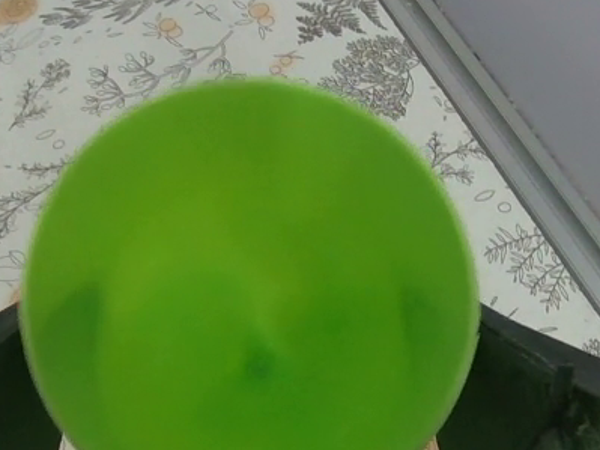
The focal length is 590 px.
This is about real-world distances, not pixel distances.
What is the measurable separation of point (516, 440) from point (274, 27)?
0.311 meters

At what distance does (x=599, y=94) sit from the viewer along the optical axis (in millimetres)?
310

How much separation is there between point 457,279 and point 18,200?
0.272 metres

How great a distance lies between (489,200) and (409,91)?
0.078 meters

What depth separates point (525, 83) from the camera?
1.166ft

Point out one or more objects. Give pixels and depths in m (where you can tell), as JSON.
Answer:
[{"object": "metal frame post", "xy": [471, 76], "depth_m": 0.366}, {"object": "green glass", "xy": [245, 303]}]

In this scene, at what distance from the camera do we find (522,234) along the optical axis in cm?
30.5

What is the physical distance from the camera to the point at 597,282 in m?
0.305

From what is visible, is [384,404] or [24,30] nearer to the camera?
[384,404]

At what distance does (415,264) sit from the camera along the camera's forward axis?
0.399ft

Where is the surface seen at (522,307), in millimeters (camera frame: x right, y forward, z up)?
(105, 290, -39)

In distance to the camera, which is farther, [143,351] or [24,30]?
[24,30]

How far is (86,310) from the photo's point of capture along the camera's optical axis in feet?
0.387

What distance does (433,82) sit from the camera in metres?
0.344

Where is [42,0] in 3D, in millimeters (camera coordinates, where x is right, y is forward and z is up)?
(-169, 370, 147)

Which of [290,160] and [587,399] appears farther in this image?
[290,160]

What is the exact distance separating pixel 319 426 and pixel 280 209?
4.9 centimetres

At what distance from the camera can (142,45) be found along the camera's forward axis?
0.355 metres
